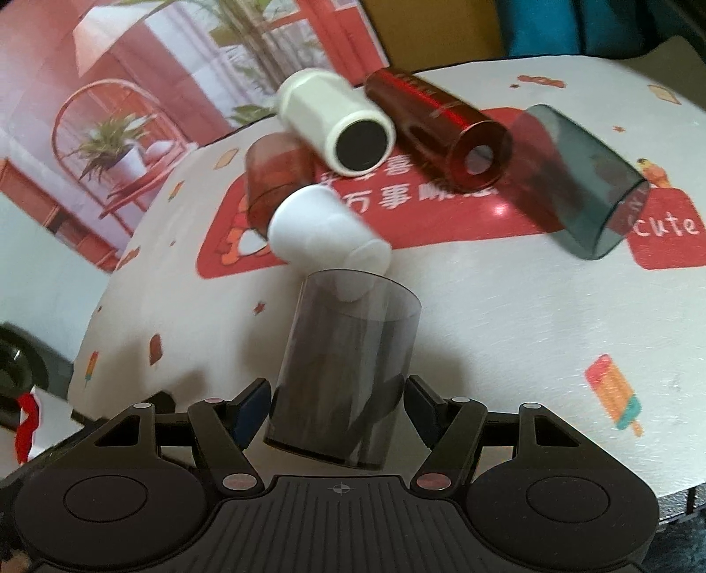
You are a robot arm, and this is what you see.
(1) distance the spot at pixel (x=236, y=461) and the tablecloth at pixel (x=507, y=331)
Use a full sentence.
Solution: The distance from the spot at pixel (x=236, y=461) to the tablecloth at pixel (x=507, y=331) is 0.172m.
(2) Can you tell me whether the tablecloth at pixel (x=507, y=331) or the spot at pixel (x=176, y=83) is closer to the camera? Use a full sentence.
Solution: When the tablecloth at pixel (x=507, y=331) and the spot at pixel (x=176, y=83) are compared by distance to the camera, the closer is the tablecloth at pixel (x=507, y=331).
(3) Let me check the distance from the spot at pixel (x=416, y=153) to the spot at pixel (x=623, y=348). Use a full sentence.
Solution: Going straight from the spot at pixel (x=416, y=153) to the spot at pixel (x=623, y=348) covers 0.246m.
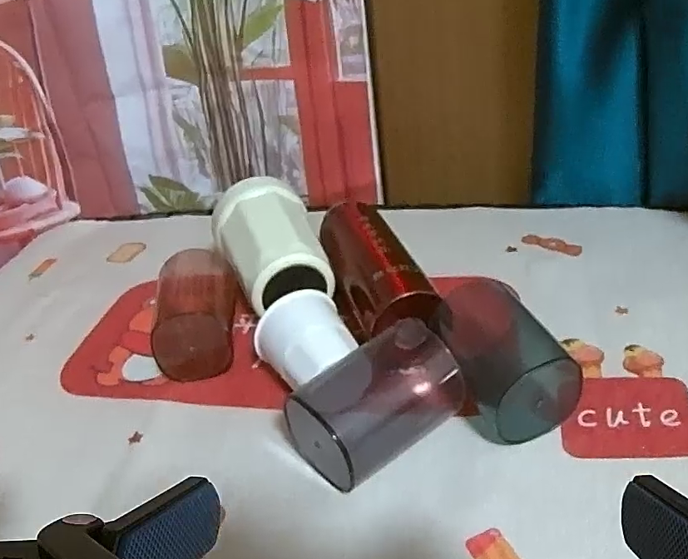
(4) distance the grey-teal cup at pixel (x=512, y=365) and the red cylinder at pixel (x=378, y=274)
Use a full sentence.
Solution: The distance from the grey-teal cup at pixel (x=512, y=365) to the red cylinder at pixel (x=378, y=274) is 0.145m.
(5) Can you tell me whether the grey-teal cup at pixel (x=512, y=365) or the brown translucent cup at pixel (x=190, y=315) is closer to the camera? Use a full sentence.
Solution: When the grey-teal cup at pixel (x=512, y=365) and the brown translucent cup at pixel (x=190, y=315) are compared by distance to the camera, the closer is the grey-teal cup.
(6) Let me check the distance from the small white cup at pixel (x=305, y=340) to the printed backdrop at pixel (x=32, y=3). Use a full sentence.
Solution: Going straight from the small white cup at pixel (x=305, y=340) to the printed backdrop at pixel (x=32, y=3) covers 0.762m.
